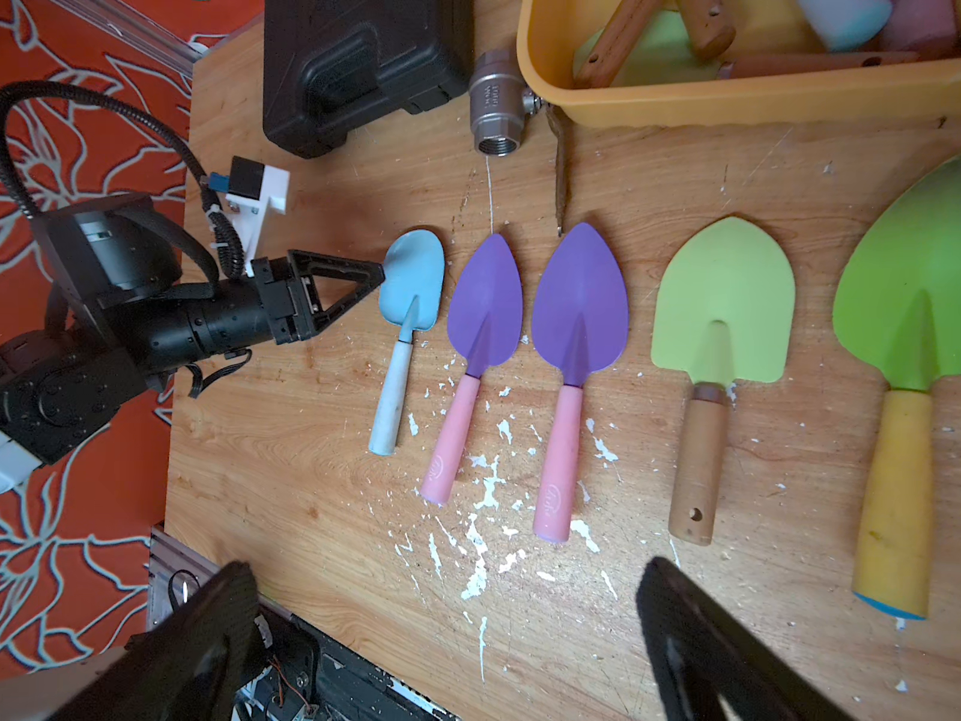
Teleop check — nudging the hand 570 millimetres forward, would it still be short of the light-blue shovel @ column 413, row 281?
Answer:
No
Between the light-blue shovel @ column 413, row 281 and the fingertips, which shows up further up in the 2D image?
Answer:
The light-blue shovel @ column 413, row 281
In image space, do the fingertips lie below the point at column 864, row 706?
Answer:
No
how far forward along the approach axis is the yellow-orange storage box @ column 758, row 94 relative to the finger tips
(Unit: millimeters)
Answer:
About 172 millimetres
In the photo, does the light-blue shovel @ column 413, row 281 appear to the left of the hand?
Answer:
Yes
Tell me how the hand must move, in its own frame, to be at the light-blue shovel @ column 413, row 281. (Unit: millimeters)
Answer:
Left: 37 millimetres / down: 30 millimetres / forward: 317 millimetres
